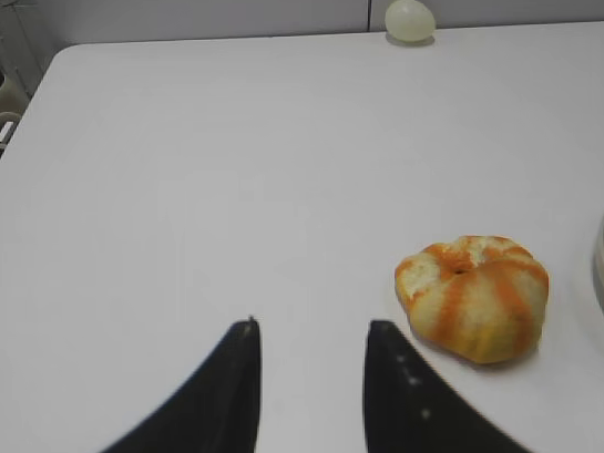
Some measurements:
Give me the difference in range between pixel <8, 52> and pixel <443, 438>, the first being farther. Measure in inches.
35.1 inches.
does the camera sit more than 6 inches from pixel <355, 277>
Yes.
Estimate the camera's range to pixel <191, 148>. Measure in inches.
20.3 inches.
